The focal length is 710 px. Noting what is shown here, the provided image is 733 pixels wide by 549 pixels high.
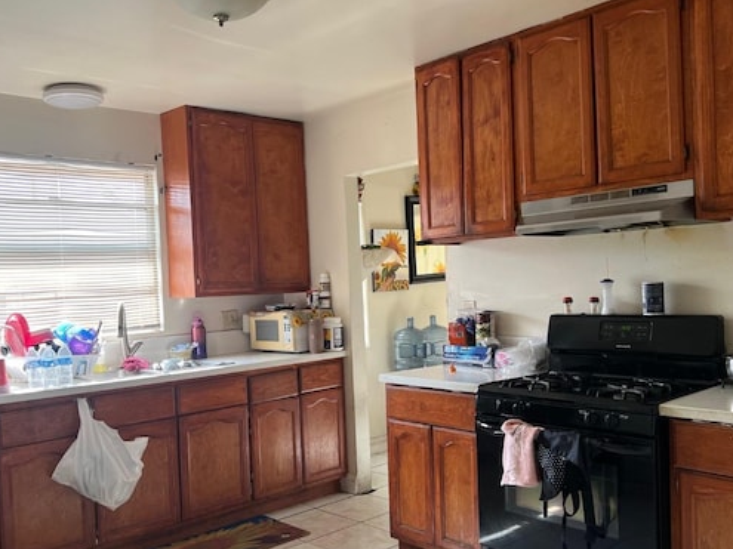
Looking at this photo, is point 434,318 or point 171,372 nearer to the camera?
point 171,372

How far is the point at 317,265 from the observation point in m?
4.60

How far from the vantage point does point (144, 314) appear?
417cm

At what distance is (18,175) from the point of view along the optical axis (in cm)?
369

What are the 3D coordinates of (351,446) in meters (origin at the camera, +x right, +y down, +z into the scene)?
(-0.09, 1.07, 4.41)

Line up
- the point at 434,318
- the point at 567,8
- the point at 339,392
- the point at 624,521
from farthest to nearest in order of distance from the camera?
1. the point at 434,318
2. the point at 339,392
3. the point at 567,8
4. the point at 624,521

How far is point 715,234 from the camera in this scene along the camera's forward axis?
2.79m

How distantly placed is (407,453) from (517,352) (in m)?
0.68

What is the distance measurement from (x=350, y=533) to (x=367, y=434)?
0.85 metres

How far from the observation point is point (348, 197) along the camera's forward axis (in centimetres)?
440

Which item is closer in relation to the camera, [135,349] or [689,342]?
[689,342]

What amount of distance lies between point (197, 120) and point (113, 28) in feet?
4.25

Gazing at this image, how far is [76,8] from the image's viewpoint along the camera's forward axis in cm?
260

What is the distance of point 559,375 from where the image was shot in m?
3.00

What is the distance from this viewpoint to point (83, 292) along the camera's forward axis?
3933mm

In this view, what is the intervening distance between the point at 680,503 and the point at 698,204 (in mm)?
1046

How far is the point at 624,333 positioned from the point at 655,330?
0.44 ft

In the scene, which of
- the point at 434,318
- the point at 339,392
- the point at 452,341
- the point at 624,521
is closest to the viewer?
the point at 624,521

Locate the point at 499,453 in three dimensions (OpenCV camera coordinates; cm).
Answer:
(52, 70, 275)

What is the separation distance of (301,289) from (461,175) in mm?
1649

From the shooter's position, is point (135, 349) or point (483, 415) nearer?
point (483, 415)

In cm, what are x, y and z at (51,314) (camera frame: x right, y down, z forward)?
(-169, 22, 380)

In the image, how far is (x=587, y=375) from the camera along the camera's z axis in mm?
2991
